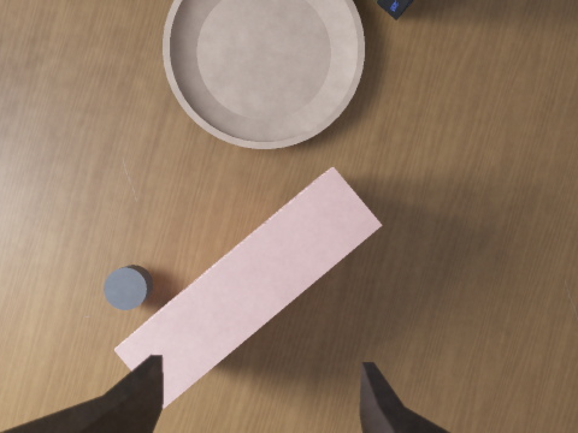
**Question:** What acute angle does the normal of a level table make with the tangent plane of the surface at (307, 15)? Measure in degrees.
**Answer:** 90

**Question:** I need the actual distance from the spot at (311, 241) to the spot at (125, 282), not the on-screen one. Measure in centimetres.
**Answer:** 14

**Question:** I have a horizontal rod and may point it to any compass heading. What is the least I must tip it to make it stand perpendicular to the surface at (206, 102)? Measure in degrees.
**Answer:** 65

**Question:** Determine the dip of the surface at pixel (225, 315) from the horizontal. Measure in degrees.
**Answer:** 0

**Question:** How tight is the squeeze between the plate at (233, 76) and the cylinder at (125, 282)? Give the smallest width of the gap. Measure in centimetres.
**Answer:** 10

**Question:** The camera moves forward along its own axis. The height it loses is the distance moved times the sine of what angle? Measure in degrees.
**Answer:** 88

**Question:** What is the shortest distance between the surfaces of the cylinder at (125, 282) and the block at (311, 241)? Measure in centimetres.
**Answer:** 1

